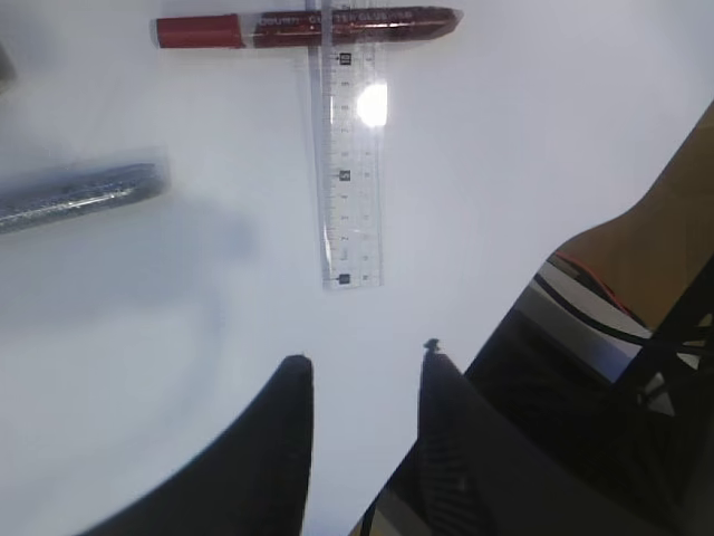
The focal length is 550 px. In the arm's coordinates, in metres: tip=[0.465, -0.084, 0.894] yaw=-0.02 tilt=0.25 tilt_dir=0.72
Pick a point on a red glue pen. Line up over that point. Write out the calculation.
Red glue pen: at (307, 25)
Spot straight below the gripper: (306, 258)
Gap right in the picture ~ 0.001 m
Gap up in the picture ~ 0.101 m
Picture right, in the arm's axes = (cos(yaw), sin(yaw)) = (cos(-0.02), sin(-0.02)) = (1.000, -0.020)
Picture up, in the arm's axes = (-sin(yaw), cos(yaw)) = (0.020, 1.000)
Move = gap right * picture right + gap up * picture up = 0.001 * (1.000, -0.020) + 0.101 * (0.020, 1.000) = (0.003, 0.101) m
Goal = tip + move = (0.465, -0.084) + (0.003, 0.101) = (0.468, 0.017) m
Length of the move = sqrt(0.003**2 + 0.101**2) = 0.101 m
Lined up before the move (within 0.02 m)? 0.101 >= 0.02, so no
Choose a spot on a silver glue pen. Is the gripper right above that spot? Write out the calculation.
Silver glue pen: at (78, 193)
Spot straight below the gripper: (306, 258)
Gap right in the picture ~ -0.093 m
Gap up in the picture ~ 0.033 m
Picture right, in the arm's axes = (cos(yaw), sin(yaw)) = (cos(-0.02), sin(-0.02)) = (1.000, -0.020)
Picture up, in the arm's axes = (-sin(yaw), cos(yaw)) = (0.020, 1.000)
Move = gap right * picture right + gap up * picture up = -0.093 * (1.000, -0.020) + 0.033 * (0.020, 1.000) = (-0.092, 0.035) m
Goal = tip + move = (0.465, -0.084) + (-0.092, 0.035) = (0.373, -0.049) m
Length of the move = sqrt((-0.092)**2 + 0.035**2) = 0.098 m
Lined up (within 0.02 m)? 0.098 >= 0.02, so no
